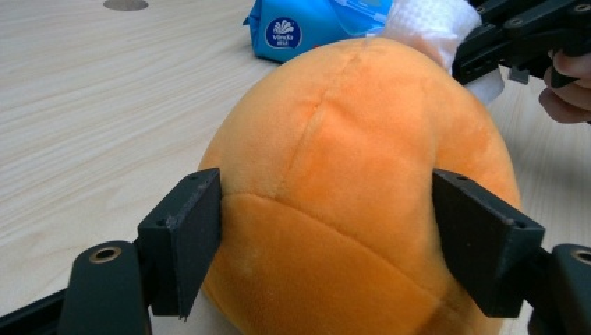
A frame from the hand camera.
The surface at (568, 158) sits 25.1 cm from the camera.
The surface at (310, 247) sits 7.3 cm from the camera.
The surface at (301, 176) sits 7.5 cm from the camera.
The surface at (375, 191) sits 7.5 cm from the camera.
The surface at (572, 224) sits 19.6 cm from the camera.
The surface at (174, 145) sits 19.9 cm from the camera.
